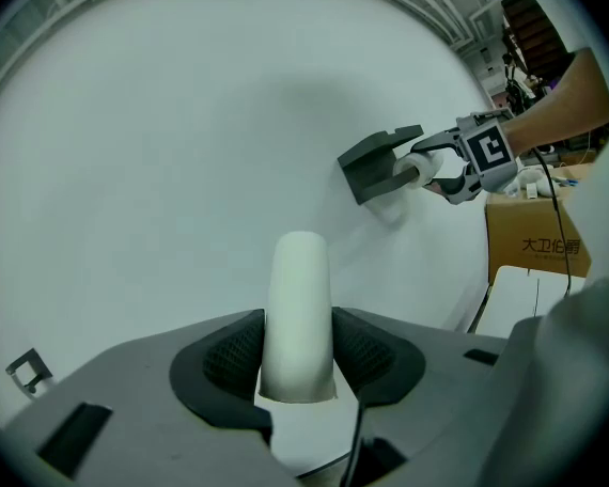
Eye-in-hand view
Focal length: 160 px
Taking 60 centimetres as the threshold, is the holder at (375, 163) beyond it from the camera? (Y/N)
N

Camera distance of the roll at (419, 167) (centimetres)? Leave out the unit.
22.0

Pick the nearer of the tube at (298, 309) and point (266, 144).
tube at (298, 309)

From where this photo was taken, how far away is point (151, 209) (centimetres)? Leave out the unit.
18.9

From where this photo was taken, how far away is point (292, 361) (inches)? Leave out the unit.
3.1

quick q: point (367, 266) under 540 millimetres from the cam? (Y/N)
Y

